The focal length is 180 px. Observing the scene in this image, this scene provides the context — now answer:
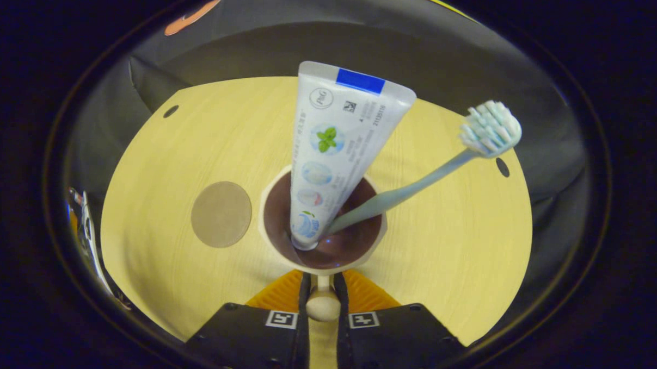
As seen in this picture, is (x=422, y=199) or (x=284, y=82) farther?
(x=284, y=82)

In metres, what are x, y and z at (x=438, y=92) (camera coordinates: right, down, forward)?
(0.253, -0.251, 0.304)

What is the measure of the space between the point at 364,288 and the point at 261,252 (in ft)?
0.397

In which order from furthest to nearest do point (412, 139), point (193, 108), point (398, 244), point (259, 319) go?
point (193, 108) → point (412, 139) → point (398, 244) → point (259, 319)

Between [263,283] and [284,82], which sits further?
[284,82]

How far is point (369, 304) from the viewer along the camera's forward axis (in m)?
0.073

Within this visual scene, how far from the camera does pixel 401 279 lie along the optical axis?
0.512 feet

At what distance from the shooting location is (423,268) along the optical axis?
0.161 meters

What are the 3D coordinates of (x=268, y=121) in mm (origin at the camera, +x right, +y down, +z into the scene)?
(-93, -116, 257)

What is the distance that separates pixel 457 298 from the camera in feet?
0.451

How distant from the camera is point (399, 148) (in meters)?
0.238

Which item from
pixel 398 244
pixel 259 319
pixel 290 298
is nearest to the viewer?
pixel 259 319

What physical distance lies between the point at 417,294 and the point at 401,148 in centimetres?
21.7

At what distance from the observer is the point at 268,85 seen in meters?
0.327

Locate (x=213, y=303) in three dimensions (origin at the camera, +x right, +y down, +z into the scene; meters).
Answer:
(-0.135, 0.153, 0.130)

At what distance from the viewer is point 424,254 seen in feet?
0.556

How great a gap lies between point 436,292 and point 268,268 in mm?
199

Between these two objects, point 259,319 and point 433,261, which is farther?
point 433,261

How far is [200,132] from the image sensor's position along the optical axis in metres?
0.254

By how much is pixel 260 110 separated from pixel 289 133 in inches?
3.71

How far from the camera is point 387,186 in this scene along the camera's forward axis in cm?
20.8

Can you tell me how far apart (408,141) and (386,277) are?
0.702 ft

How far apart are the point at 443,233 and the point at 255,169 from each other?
252mm
